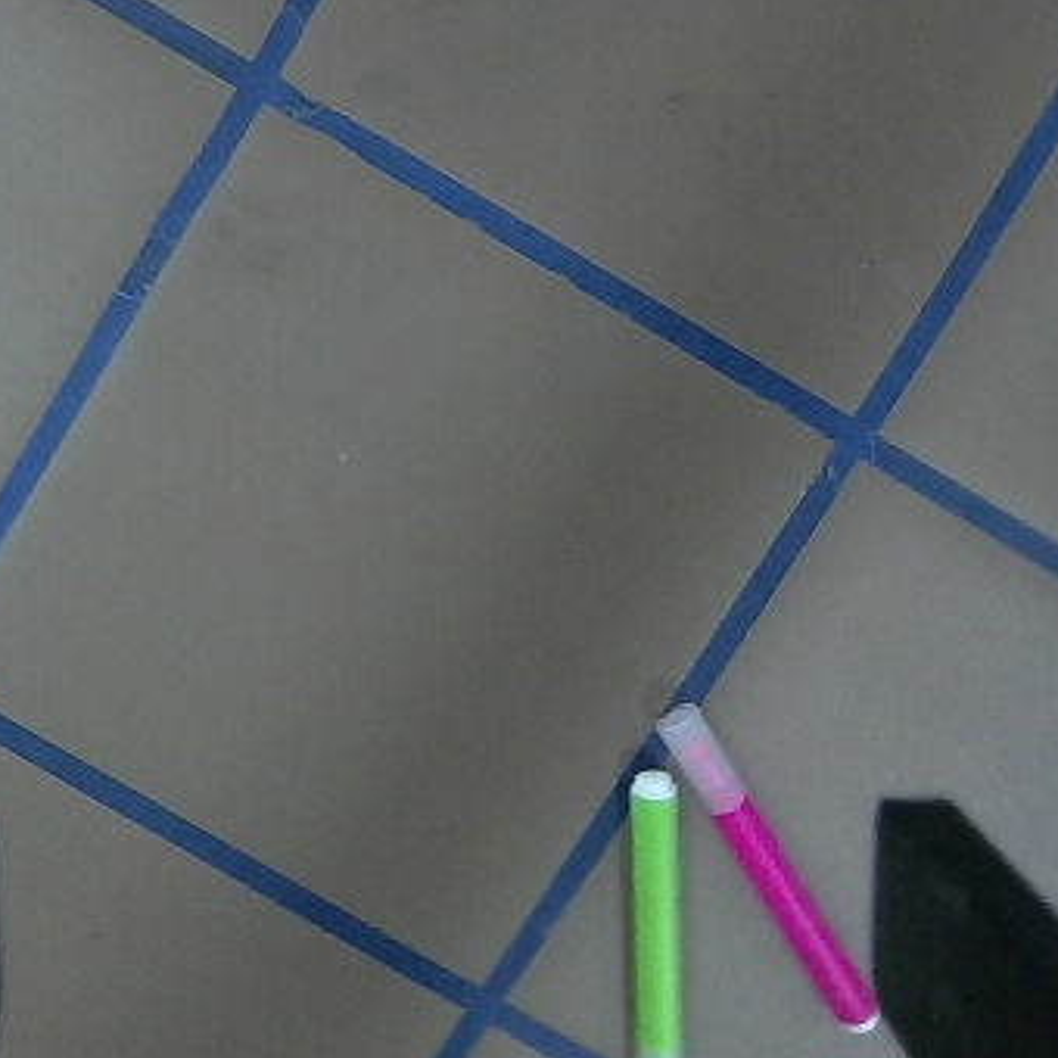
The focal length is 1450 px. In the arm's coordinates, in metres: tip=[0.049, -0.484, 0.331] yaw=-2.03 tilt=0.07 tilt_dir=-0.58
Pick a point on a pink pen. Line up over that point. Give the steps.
Pink pen: at (701, 760)
Spot straight below the gripper: (348, 446)
Offset right in the image ≈ 0.118 m
Offset up in the image ≈ -0.110 m
Image right, in the arm's axes = (cos(yaw), sin(yaw)) = (cos(-2.03), sin(-2.03)) = (-0.443, -0.896)
Image up, in the arm's axes = (-sin(yaw), cos(yaw)) = (0.896, -0.443)
Move = offset right × image right + offset up × image up = 0.118 × (-0.443, -0.896) + (-0.110) × (0.896, -0.443) = (-0.151, -0.057) m
Goal = tip + move = (0.049, -0.484) + (-0.151, -0.057) = (-0.102, -0.541) m
Length of the move = √((-0.151)² + (-0.057)²) = 0.161 m
Lined up before the move (within 0.02 m)? 0.161 ≥ 0.02, so no
